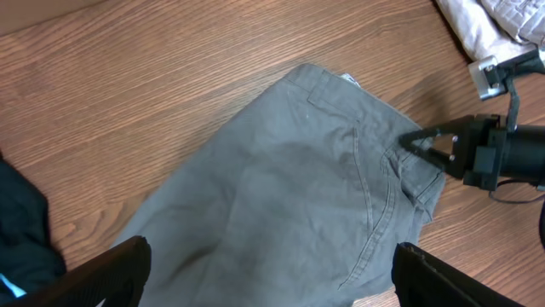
**Tell me how to nudge the arm so it's aiming right at the black garment located at (32, 267). In inches, please.**
left by 10.8 / down by 7.1

**What forward advance puts the fingertips level with the grey shorts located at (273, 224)? In inches, please. Leave out the unit.**
8.1

